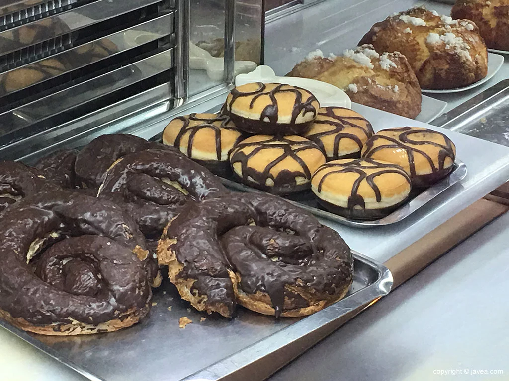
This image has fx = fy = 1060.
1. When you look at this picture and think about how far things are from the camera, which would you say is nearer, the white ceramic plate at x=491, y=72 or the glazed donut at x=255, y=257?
the glazed donut
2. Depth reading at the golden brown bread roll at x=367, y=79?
120.1 cm
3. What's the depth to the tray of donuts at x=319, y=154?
101.7 cm
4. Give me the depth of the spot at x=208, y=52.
115.0 cm
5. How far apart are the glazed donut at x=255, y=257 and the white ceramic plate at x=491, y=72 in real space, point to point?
63.1 cm
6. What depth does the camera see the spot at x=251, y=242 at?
84.7 cm
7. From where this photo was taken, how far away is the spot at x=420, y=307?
92.7 cm
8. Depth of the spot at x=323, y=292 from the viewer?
82.8 cm
